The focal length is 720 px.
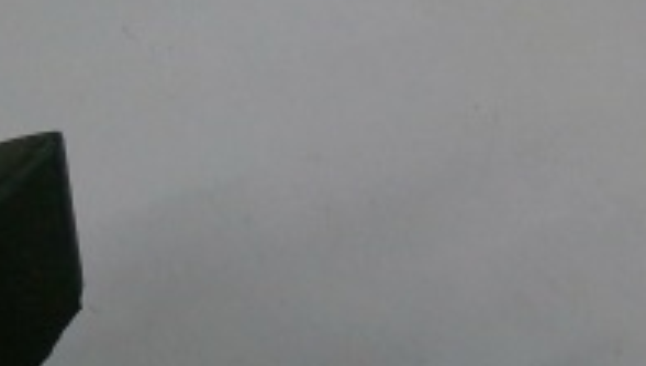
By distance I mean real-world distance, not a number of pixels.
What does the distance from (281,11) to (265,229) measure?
6.4cm

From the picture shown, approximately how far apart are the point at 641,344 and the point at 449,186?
0.053 metres

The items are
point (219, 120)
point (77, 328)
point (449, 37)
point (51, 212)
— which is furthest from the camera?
point (449, 37)

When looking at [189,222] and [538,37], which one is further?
[538,37]

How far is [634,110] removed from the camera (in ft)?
0.592

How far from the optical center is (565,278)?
0.153 metres

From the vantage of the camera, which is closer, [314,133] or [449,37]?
[314,133]

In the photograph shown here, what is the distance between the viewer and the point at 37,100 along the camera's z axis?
16.5cm

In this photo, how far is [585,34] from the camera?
19.3 cm

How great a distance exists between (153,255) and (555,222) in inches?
3.48

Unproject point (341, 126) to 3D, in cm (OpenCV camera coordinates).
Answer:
(0.5, -1.3, 16.9)

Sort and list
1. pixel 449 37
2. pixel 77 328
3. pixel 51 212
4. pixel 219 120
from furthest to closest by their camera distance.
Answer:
1. pixel 449 37
2. pixel 219 120
3. pixel 77 328
4. pixel 51 212

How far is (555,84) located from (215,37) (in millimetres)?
88

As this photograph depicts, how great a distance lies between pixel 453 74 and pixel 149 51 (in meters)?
0.076

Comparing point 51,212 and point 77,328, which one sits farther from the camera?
point 77,328

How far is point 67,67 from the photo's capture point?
0.171 m

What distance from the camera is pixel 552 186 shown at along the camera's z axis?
16.6 cm

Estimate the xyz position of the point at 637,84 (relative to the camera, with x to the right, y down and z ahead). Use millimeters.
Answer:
(85, -27, 186)

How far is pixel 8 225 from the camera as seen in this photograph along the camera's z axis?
0.077 m

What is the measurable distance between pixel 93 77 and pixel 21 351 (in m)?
0.101

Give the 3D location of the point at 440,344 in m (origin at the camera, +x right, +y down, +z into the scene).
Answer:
(0.024, 0.032, 0.144)

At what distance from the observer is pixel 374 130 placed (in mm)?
169

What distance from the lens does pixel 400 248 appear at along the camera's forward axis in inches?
6.06
